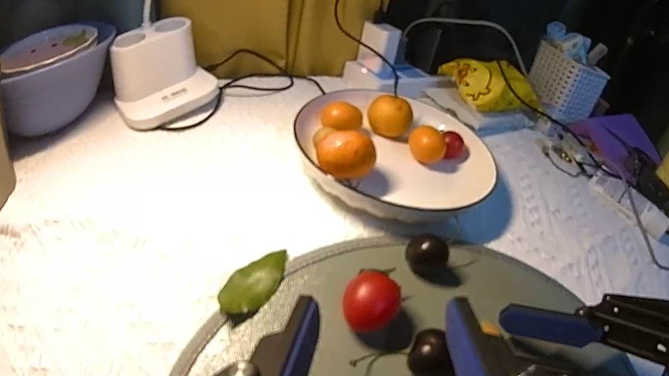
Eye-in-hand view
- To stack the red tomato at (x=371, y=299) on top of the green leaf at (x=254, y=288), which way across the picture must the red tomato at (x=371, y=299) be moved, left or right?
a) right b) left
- b
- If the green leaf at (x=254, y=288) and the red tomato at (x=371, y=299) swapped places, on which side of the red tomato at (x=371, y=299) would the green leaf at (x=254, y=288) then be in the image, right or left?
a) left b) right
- b
